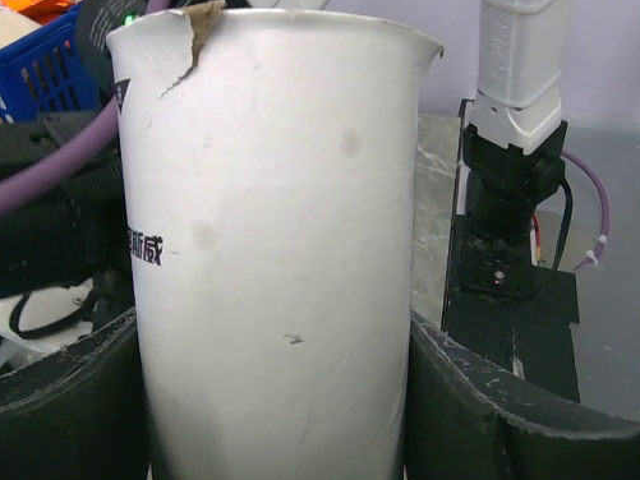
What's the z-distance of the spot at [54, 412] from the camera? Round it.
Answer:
~3 inches
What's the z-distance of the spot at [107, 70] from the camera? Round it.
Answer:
~8 inches
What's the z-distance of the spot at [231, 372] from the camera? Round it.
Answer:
~4 inches
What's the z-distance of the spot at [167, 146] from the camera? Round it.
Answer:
~3 inches
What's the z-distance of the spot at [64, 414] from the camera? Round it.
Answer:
~3 inches
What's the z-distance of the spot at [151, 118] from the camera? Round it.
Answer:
~3 inches
